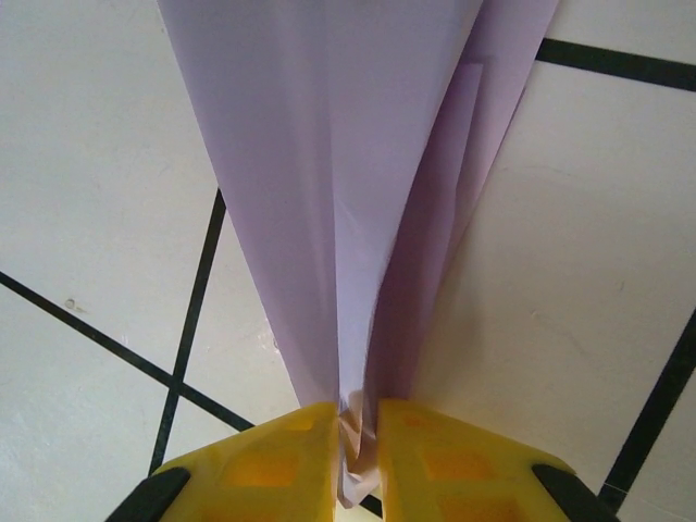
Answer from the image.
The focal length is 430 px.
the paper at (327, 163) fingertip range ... 2.3 in
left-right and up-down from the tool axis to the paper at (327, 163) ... 0.3 in to the left, 2.0 in up
